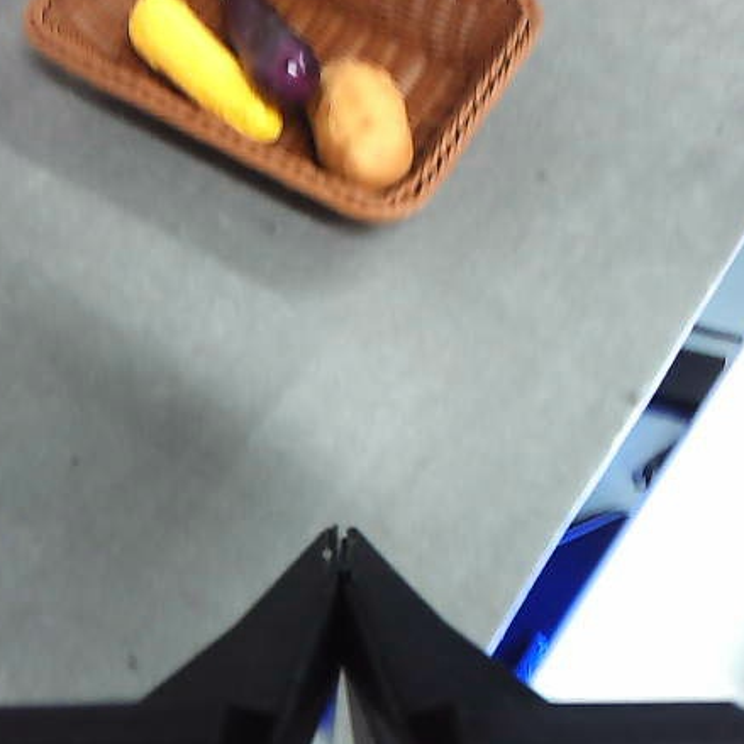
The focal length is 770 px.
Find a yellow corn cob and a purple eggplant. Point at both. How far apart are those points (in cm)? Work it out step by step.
Yellow corn cob: at (204, 68), depth ≈ 48.4 cm
Purple eggplant: at (273, 55), depth ≈ 46.6 cm
Offset across the image ≈ 4.5 cm
Depth offset = 48.4 - 46.6 = 1.8 cm
Distance = sqrt(offset across the image^2 + depth offset^2) = sqrt(4.5^2 + 1.8^2) = 4.8 cm
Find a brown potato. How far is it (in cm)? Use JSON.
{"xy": [361, 121], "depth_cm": 45.9}
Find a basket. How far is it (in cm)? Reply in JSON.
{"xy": [446, 94], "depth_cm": 53.2}
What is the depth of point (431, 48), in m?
0.54
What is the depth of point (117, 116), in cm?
54.1
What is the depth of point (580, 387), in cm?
45.9
